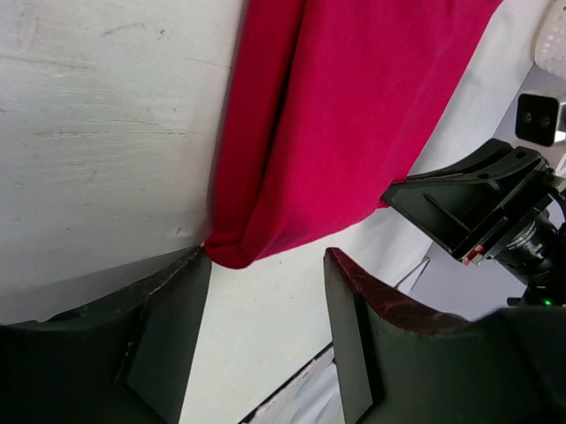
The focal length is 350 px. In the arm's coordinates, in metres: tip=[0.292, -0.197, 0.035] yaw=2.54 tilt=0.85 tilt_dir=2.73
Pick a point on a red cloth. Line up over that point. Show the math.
Red cloth: at (345, 84)
Going straight down, the gripper lands at: (263, 254)
Gap right in the picture ≈ 0.047 m
Gap up in the picture ≈ 0.060 m
Picture right, in the arm's axes = (cos(yaw), sin(yaw)) = (cos(2.54), sin(2.54)) = (-0.824, 0.566)
Picture up, in the arm's axes = (-sin(yaw), cos(yaw)) = (-0.566, -0.824)
Move = gap right × picture right + gap up × picture up = 0.047 × (-0.824, 0.566) + 0.060 × (-0.566, -0.824) = (-0.073, -0.023) m
Target = tip + move = (0.292, -0.197) + (-0.073, -0.023) = (0.219, -0.220) m
Distance to move = √((-0.073)² + (-0.023)²) = 0.077 m
Lined up already (within 0.02 m)? 0.077 ≥ 0.02, so no
